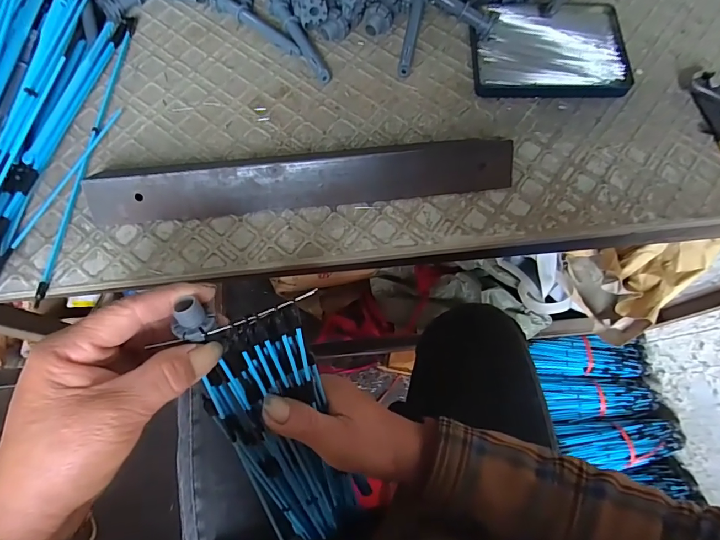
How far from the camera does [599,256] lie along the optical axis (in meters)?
0.863

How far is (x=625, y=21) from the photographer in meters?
0.386

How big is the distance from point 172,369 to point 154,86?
0.893ft

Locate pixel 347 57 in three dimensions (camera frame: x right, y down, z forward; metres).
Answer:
(-0.011, -0.188, 0.373)

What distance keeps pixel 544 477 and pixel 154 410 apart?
24.0 cm

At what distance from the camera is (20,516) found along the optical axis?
0.177m

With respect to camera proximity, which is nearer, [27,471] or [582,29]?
[27,471]

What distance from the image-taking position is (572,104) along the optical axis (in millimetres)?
361

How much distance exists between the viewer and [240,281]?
3.451 feet

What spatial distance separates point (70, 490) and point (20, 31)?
1.093ft

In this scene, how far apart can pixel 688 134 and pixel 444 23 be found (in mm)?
227

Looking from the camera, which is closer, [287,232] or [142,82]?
[287,232]

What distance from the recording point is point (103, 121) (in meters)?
0.341

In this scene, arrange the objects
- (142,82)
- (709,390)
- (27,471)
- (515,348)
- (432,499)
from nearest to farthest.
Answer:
1. (27,471)
2. (432,499)
3. (142,82)
4. (515,348)
5. (709,390)

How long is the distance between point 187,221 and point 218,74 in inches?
5.53

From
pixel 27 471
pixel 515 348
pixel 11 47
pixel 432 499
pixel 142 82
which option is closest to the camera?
pixel 27 471

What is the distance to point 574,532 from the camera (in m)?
0.255

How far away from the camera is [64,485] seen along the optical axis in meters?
0.180

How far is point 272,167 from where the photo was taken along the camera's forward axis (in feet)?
1.004

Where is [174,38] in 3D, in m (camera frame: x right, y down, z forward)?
(-0.167, -0.208, 0.375)

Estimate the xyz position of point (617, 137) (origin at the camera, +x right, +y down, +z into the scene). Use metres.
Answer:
(0.212, -0.109, 0.348)

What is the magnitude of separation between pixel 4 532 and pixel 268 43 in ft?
1.239

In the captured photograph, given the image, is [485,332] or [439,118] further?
[485,332]
